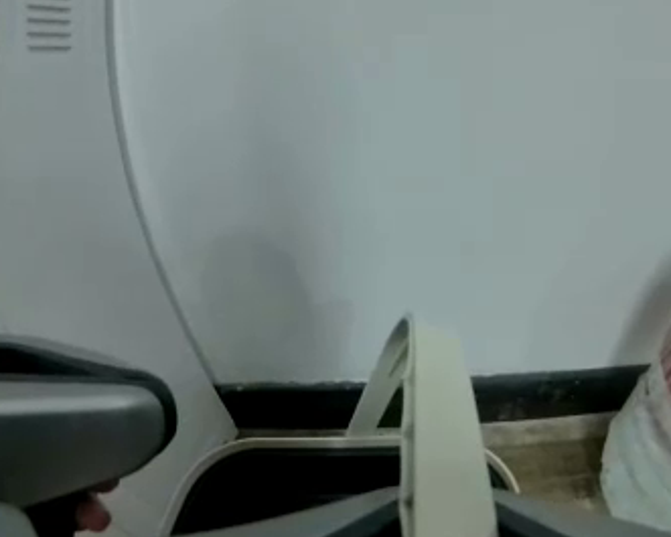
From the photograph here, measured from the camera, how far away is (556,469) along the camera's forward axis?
0.891 feet

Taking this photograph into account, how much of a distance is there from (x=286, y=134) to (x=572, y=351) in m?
0.420

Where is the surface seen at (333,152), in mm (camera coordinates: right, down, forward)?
(-5, -111, 303)

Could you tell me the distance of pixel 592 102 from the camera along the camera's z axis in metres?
0.213

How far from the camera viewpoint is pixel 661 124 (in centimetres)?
19.1

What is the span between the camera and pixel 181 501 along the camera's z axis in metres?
0.194

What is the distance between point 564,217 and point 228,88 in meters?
0.361

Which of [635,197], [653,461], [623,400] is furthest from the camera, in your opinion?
[623,400]

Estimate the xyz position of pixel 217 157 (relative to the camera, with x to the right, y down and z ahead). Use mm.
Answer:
(-125, -118, 334)

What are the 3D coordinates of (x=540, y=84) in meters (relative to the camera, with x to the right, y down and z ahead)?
(0.169, -0.180, 0.226)

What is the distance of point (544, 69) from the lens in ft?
0.722

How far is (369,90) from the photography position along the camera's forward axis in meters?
0.274

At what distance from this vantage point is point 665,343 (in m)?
0.186

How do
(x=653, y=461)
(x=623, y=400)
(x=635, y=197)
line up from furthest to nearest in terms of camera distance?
(x=623, y=400) → (x=635, y=197) → (x=653, y=461)

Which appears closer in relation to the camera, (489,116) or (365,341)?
(489,116)

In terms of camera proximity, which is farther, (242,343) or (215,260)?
(242,343)

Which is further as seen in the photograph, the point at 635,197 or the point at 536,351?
the point at 536,351

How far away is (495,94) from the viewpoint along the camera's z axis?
24.2 centimetres

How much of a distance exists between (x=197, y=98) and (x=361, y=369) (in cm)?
36.8

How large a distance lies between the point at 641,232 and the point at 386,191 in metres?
0.285

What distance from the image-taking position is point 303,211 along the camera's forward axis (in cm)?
33.3

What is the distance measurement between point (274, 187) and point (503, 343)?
318mm

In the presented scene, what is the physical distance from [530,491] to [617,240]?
336 mm
